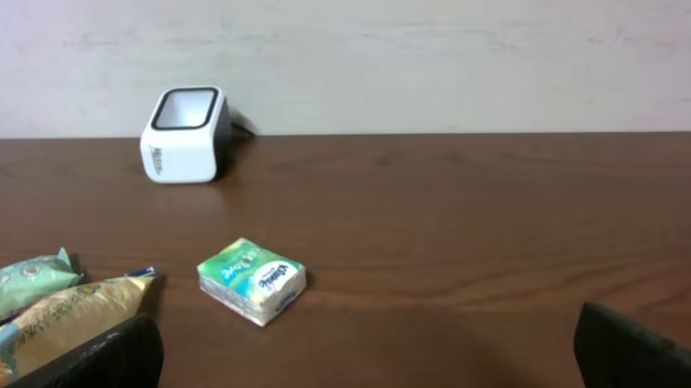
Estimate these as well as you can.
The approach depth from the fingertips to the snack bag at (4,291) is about 17 centimeters.
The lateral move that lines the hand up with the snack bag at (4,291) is 26 centimeters to the left.
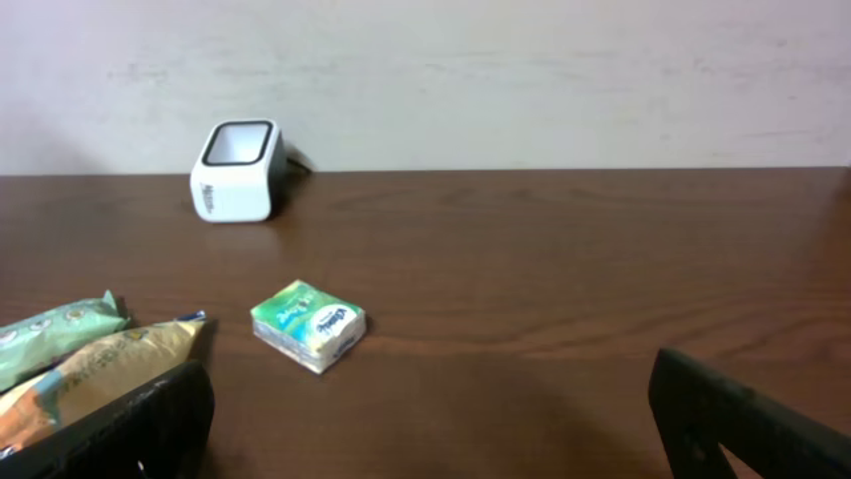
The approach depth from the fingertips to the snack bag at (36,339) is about 16 centimeters.
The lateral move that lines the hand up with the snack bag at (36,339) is 27 centimeters to the left.
